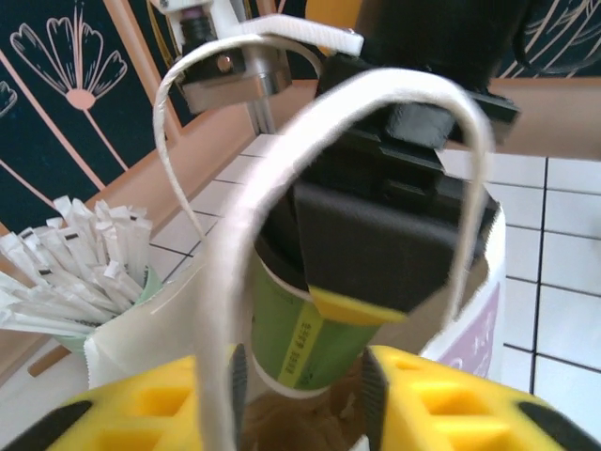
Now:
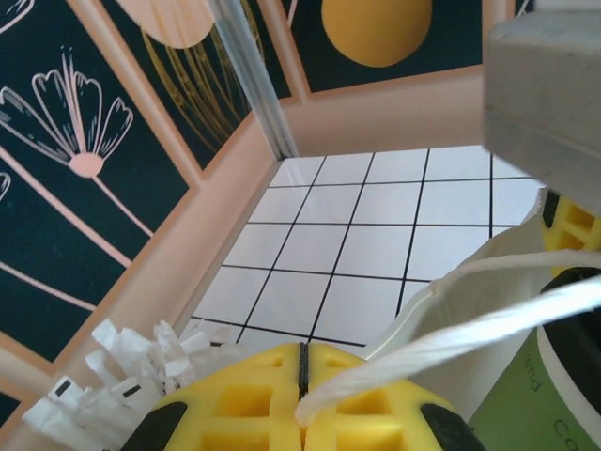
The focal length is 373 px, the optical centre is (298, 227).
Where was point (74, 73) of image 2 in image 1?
[82, 23]
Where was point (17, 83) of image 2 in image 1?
[34, 22]
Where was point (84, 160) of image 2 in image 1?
[79, 94]
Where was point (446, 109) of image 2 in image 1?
hidden
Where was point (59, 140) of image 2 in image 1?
[61, 74]
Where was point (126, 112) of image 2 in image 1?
[121, 63]
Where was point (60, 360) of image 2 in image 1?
hidden
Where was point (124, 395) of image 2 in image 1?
[66, 237]
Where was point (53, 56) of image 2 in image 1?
[67, 6]
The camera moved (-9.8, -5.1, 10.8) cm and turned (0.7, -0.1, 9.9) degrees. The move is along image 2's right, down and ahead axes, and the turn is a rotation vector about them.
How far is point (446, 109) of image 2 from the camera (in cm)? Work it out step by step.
In image 1: hidden, so can't triangulate
Estimated depth ~ 66.4 cm
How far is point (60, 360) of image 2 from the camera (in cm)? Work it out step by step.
In image 1: hidden, so can't triangulate
Estimated depth ~ 42.5 cm
